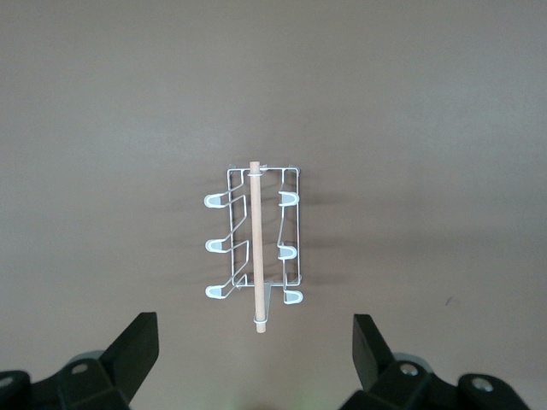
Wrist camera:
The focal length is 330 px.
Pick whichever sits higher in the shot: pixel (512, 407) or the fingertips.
The fingertips are higher in the shot.
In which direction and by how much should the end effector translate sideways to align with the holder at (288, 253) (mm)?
Maybe 28mm to the right.
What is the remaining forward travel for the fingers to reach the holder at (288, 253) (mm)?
Looks like 319mm.
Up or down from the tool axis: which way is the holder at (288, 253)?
Move down.
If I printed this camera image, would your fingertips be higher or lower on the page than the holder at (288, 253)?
In the camera image, the fingertips appear lower than the holder at (288, 253).
